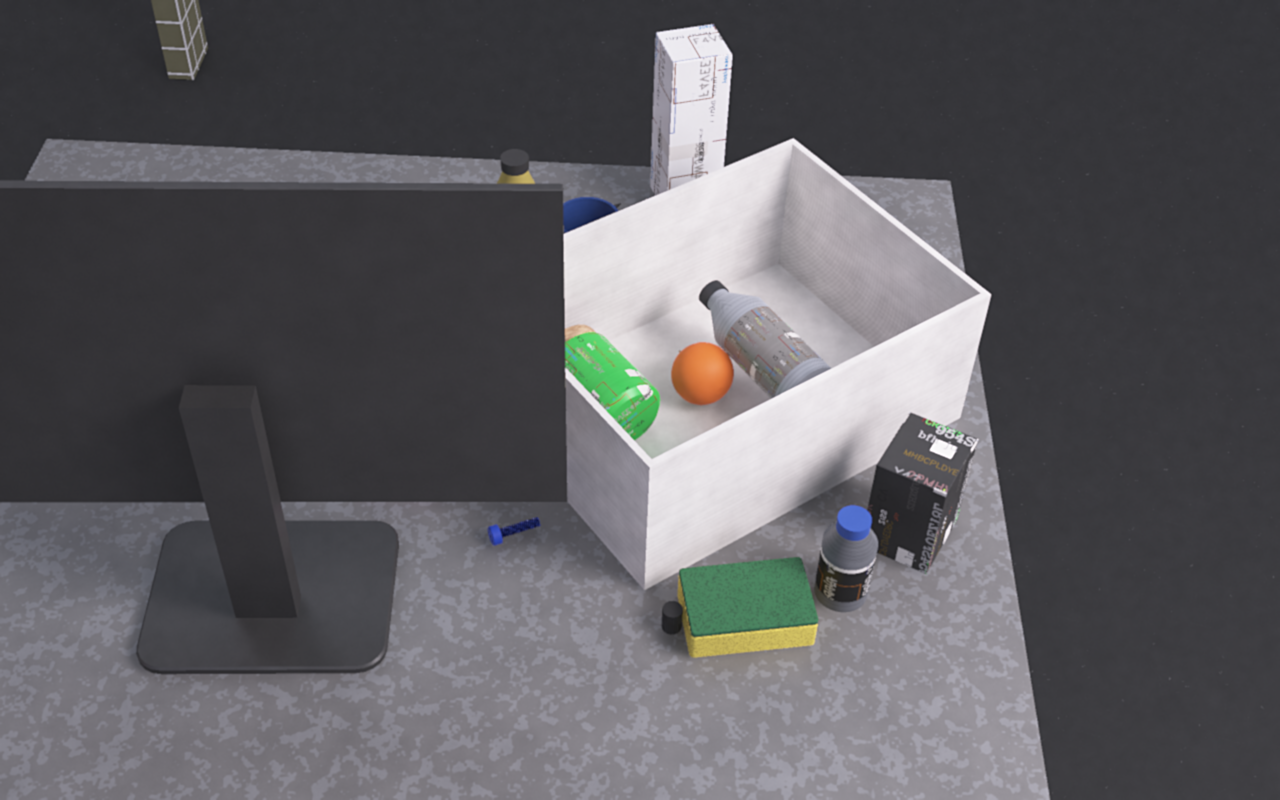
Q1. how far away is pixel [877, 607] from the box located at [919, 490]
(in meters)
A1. The distance is about 0.12 metres.

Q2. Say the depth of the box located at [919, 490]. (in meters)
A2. The camera is 1.38 metres from the box located at [919, 490].

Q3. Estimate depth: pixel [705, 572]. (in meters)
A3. The depth is 1.39 metres.

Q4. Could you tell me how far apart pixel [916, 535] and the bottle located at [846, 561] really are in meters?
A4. Just about 0.09 metres.

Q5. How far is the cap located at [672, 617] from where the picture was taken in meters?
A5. Maybe 1.37 metres.

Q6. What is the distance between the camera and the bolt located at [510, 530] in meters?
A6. Estimated at 1.45 metres.

